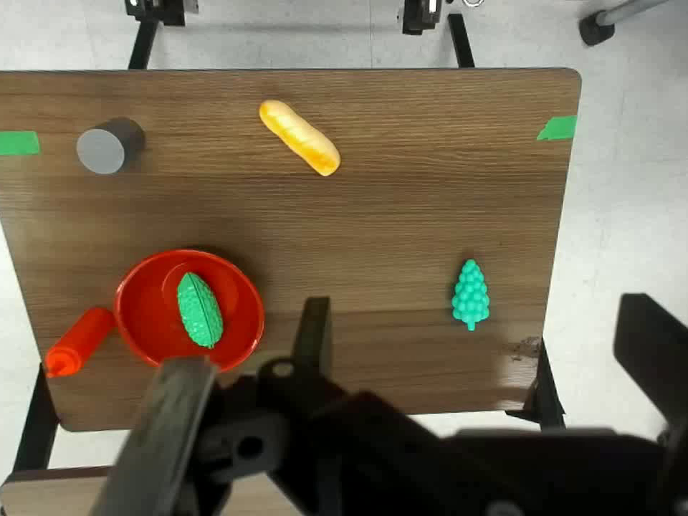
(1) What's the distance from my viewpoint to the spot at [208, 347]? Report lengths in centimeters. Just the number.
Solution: 63.2
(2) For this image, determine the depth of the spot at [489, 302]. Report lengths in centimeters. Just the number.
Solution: 64.3
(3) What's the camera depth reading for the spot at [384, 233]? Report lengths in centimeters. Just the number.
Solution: 60.6
